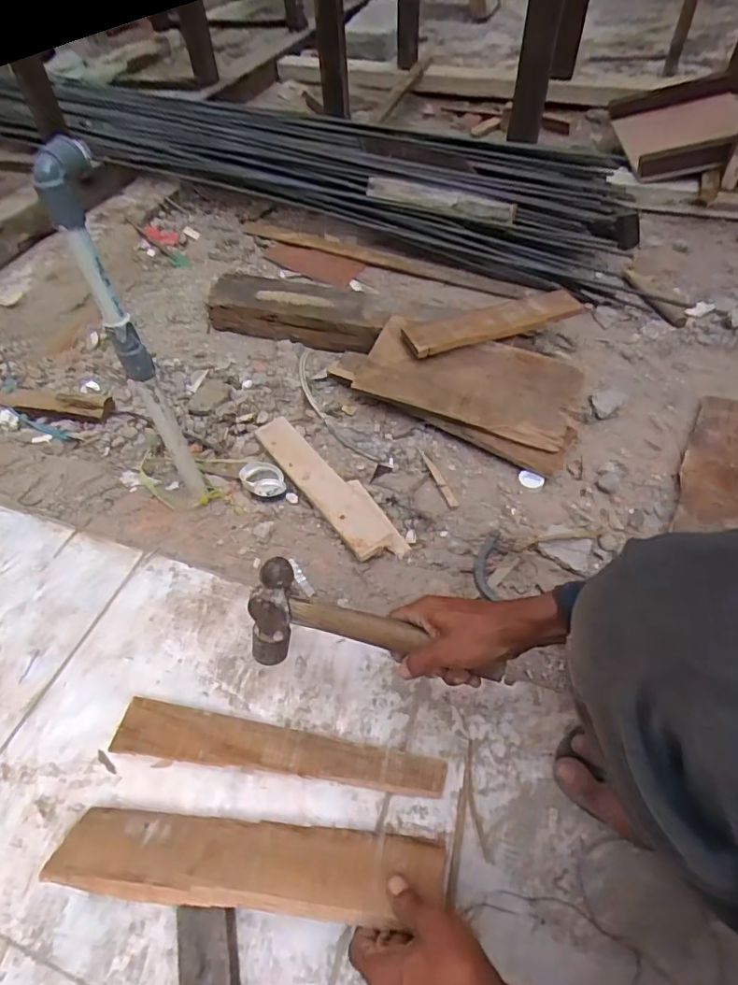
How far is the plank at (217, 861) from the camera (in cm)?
46.9
